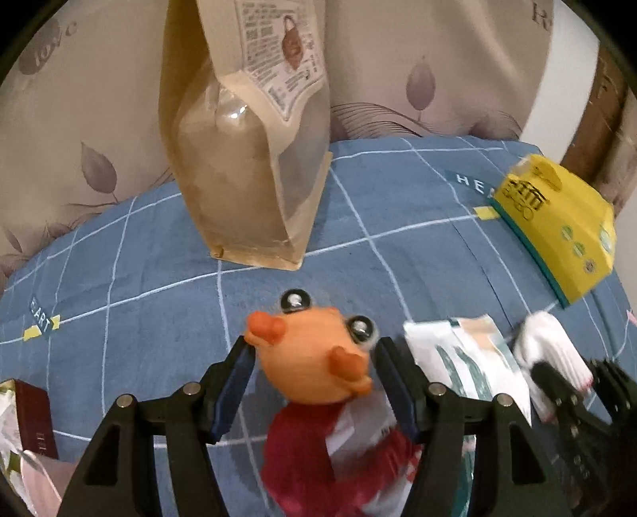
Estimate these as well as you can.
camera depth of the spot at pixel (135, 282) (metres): 0.18
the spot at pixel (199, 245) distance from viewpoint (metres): 0.20
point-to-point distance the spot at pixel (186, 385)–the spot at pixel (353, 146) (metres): 0.30
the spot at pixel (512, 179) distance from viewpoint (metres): 0.18
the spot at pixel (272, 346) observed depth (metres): 0.09
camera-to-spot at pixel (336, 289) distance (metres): 0.18
